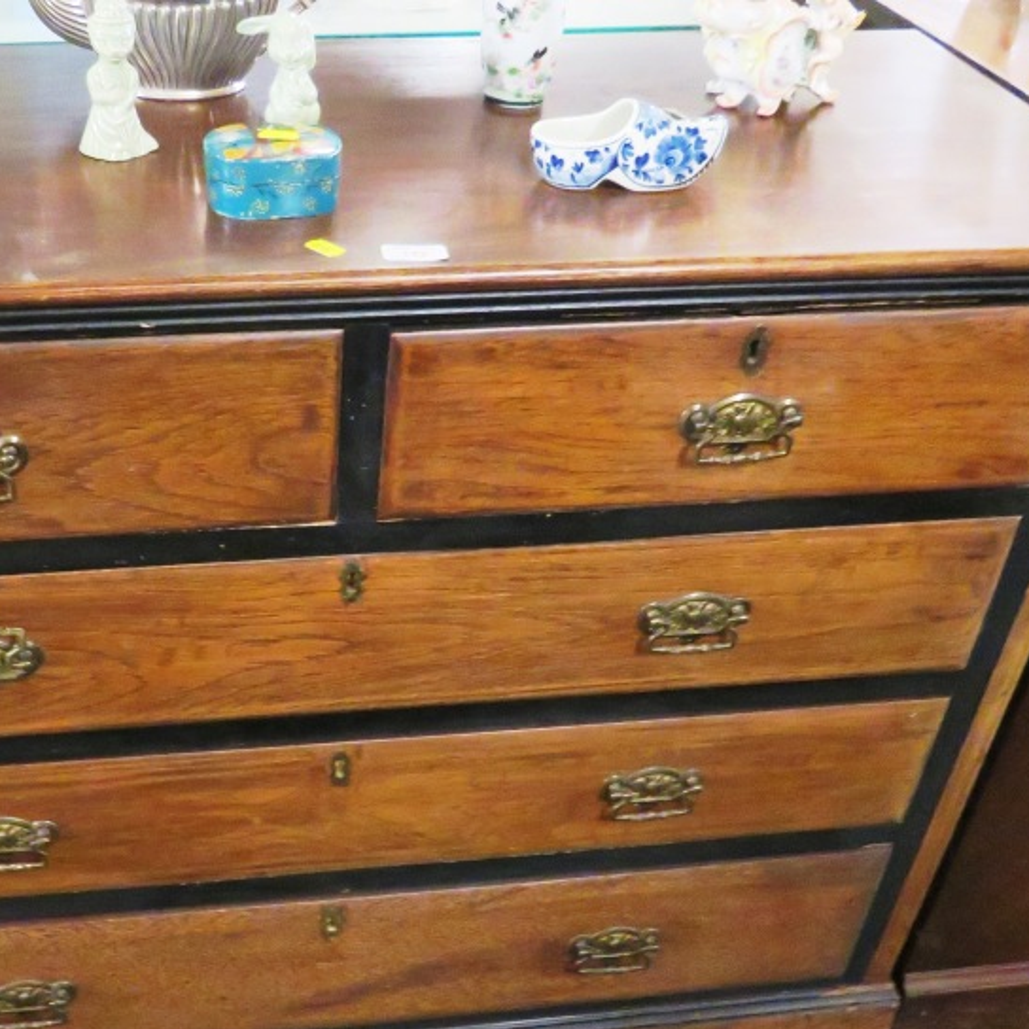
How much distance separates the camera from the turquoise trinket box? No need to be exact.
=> 1.3m
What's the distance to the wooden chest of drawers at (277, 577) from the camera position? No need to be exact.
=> 1.4m
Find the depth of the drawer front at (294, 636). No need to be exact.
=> 1.4m
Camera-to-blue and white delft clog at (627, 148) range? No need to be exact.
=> 1.3m
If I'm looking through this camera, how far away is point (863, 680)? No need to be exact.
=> 1.5m
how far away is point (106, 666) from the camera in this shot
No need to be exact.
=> 1.4m
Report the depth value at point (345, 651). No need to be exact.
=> 1.4m
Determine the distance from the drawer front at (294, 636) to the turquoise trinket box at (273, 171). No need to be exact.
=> 0.3m
